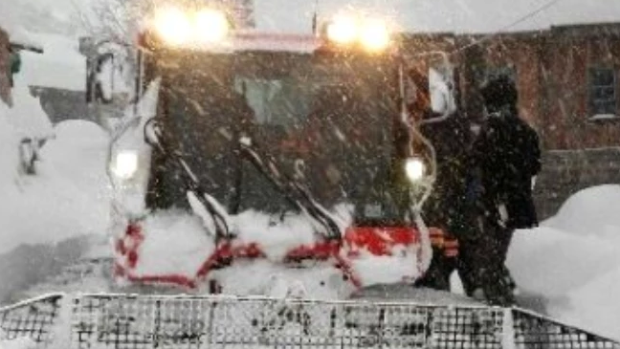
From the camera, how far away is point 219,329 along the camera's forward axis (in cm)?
488

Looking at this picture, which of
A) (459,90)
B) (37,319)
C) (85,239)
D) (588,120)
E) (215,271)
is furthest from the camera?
(588,120)

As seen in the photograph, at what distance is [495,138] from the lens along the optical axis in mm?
7395

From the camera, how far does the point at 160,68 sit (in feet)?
21.6

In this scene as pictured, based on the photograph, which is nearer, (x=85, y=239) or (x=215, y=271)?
(x=215, y=271)

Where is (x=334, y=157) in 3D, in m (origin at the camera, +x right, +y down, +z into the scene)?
(0.17, -0.12, 6.49)

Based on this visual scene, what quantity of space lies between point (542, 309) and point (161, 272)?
15.1 ft

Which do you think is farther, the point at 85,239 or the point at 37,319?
the point at 85,239

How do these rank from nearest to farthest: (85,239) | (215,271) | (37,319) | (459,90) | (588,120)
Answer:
(37,319), (215,271), (459,90), (85,239), (588,120)

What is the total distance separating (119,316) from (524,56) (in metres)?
21.0

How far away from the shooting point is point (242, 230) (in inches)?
236

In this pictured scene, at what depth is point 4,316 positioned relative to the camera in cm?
478

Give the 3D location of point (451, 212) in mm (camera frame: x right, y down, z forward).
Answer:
(1200, 326, 7843)

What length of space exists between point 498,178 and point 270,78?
210 centimetres

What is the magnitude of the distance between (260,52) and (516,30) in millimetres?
17833

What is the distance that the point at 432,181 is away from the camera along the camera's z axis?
6.57 m

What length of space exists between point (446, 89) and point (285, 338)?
242 centimetres

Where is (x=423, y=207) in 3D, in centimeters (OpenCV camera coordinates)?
(92, 26, 751)

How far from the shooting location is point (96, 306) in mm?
4834

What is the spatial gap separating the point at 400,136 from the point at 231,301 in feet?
7.24

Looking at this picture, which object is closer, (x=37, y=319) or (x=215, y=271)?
(x=37, y=319)

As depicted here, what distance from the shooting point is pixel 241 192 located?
6309 mm

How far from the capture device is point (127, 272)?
5.83 meters
